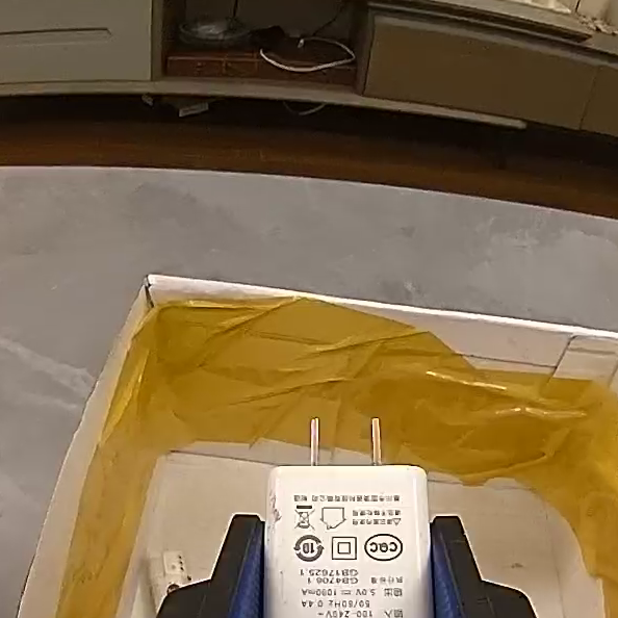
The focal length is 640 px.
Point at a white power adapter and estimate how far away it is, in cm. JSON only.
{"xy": [346, 534], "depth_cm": 10.9}
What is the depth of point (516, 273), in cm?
51.2
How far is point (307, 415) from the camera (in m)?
0.313
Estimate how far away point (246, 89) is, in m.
1.401
